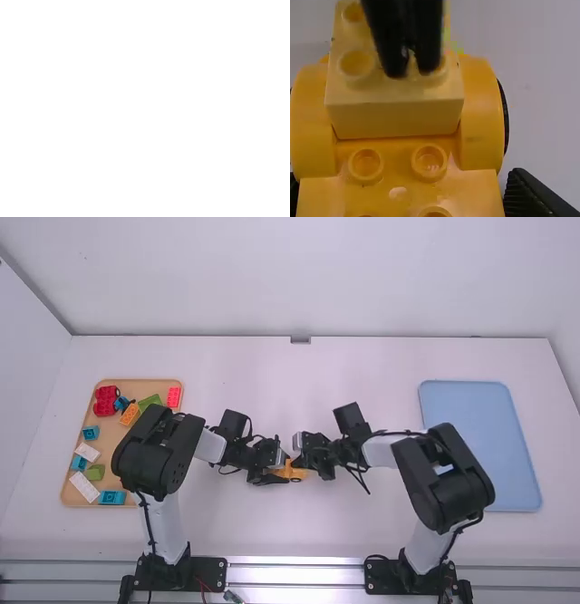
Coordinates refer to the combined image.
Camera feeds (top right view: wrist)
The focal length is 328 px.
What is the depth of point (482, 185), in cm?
8.1
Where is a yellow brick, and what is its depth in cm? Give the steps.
Pixel: (395, 116)
Edge pixels: (329, 65), (462, 79)
Size in pixels = √((462 - 329)² + (79 - 65)²) = 134 px
Real size ≈ 3.1 cm
Depth = focal length · real size / size in pixels = 328 · 3.1 / 134 = 7.6 cm
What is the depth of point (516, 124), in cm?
11.5
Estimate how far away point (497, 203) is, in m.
0.08
